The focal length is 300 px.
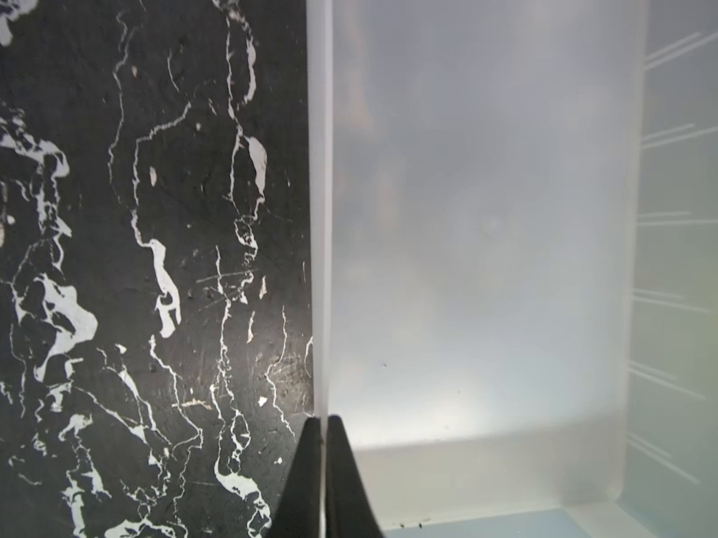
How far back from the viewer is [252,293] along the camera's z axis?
6.54 inches

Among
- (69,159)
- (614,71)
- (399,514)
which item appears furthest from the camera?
(399,514)

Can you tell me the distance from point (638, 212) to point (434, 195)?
0.12m

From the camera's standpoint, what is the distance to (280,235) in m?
0.16

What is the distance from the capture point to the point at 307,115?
153 mm

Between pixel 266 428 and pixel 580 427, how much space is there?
0.673 ft

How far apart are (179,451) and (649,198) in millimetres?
312

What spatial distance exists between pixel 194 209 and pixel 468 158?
5.93 inches

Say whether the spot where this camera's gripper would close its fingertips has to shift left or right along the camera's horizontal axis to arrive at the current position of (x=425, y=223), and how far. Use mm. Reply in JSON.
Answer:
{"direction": "right", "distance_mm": 47}

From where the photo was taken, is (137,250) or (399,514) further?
(399,514)

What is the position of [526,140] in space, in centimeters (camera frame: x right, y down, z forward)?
(9.0, -6.6, 17.5)

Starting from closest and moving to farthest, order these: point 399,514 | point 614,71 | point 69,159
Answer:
point 69,159
point 614,71
point 399,514

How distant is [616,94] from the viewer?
0.18 metres

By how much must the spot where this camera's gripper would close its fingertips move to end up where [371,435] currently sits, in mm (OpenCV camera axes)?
(18, 52, 103)

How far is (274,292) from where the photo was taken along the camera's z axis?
169 millimetres

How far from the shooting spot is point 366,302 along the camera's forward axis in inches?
7.04

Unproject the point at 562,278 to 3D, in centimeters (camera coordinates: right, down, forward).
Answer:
(11.9, 0.5, 19.3)

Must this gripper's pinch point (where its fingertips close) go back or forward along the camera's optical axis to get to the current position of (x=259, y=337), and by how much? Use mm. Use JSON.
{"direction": "forward", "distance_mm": 77}

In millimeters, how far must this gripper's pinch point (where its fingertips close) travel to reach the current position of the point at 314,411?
101

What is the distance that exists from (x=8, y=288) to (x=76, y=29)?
12.6 centimetres

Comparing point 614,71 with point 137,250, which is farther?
point 614,71

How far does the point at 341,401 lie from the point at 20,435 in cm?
18.8

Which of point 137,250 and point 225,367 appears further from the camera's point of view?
point 225,367

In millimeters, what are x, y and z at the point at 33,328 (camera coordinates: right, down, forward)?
(-176, 30, 144)

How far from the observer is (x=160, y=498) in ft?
0.59

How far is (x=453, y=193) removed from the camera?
174mm

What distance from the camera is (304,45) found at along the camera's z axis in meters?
0.15
